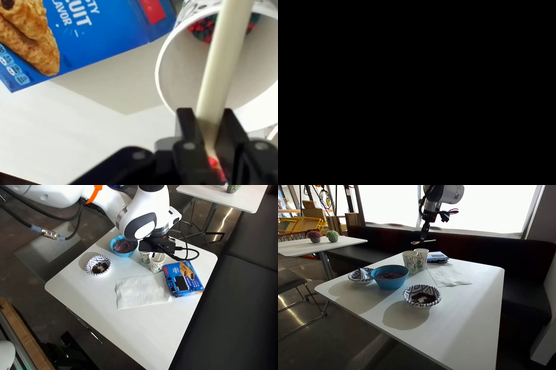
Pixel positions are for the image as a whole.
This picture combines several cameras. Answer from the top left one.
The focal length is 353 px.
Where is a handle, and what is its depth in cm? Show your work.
Position in the image: (228, 41)
Endpoints: (207, 58), (236, 66)
Size in the image = sqrt((236 - 207)^2 + (66 - 58)^2) = 30 px
Actual size: about 1.2 cm
Depth = focal length * actual size / size in the image = 353 * 1.2 / 30 = 14.1 cm
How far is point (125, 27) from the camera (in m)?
0.272
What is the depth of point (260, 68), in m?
0.255
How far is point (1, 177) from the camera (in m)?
1.663
